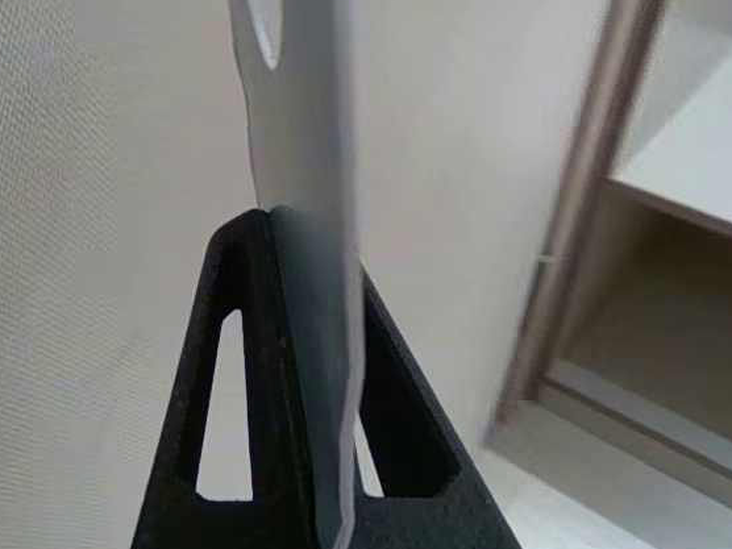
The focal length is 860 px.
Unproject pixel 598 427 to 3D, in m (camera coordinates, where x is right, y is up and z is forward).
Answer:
(0.320, -0.215, 1.280)

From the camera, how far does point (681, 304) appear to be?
145.1 centimetres

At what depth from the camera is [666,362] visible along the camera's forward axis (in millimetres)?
1369

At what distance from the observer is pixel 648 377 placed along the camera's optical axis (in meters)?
1.343

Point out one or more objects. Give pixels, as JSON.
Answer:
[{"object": "sign", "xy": [300, 94]}]

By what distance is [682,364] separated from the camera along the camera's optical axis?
137.1 centimetres

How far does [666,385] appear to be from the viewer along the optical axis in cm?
133.8

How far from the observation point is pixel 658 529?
1.203 meters

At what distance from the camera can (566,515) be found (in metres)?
1.191

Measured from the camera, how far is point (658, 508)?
4.023 ft
